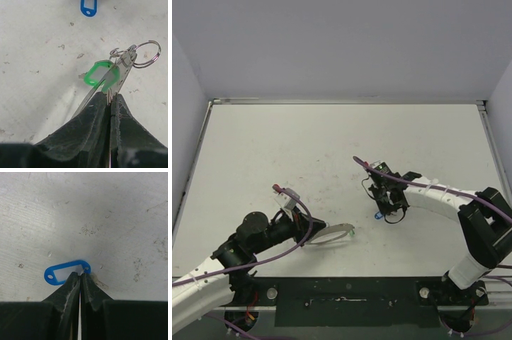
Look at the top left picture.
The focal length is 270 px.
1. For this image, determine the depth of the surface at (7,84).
Approximately 28.0 cm.
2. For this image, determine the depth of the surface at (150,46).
Approximately 37.3 cm.
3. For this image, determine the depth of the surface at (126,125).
Approximately 9.5 cm.
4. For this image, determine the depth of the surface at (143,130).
Approximately 9.2 cm.
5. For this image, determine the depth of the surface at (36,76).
Approximately 29.4 cm.
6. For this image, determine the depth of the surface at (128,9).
Approximately 38.3 cm.
